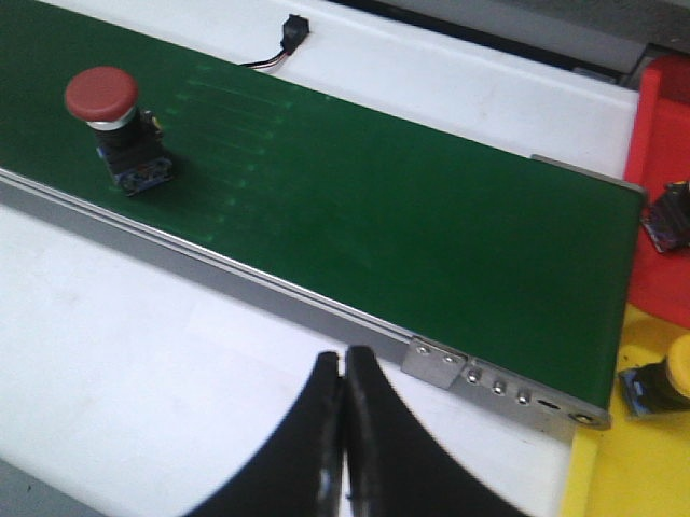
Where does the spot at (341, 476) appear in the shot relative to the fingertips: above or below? below
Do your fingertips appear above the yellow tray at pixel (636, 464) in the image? yes
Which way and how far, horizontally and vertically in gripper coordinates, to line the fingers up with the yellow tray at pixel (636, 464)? right: 17.9 cm, then down: 17.3 cm
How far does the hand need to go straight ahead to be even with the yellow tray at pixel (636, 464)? about 16.7 cm
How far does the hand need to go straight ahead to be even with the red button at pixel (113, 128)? about 20.6 cm
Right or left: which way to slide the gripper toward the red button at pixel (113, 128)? left
